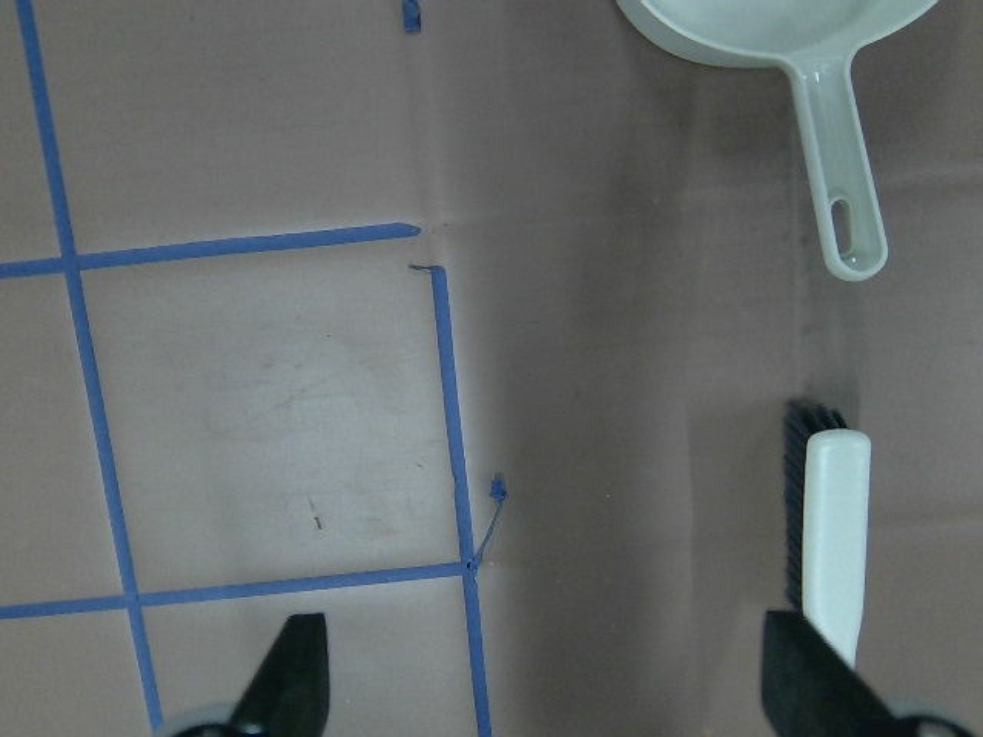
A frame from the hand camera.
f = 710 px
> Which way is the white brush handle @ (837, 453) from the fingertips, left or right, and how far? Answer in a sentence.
The left-right offset of the white brush handle @ (837, 453) with respect to the end effector is 19.4 centimeters to the right.
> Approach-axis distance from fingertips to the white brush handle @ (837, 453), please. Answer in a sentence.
Moving straight along its axis, the tool tip reaches the level of the white brush handle @ (837, 453) after 27.5 centimeters.
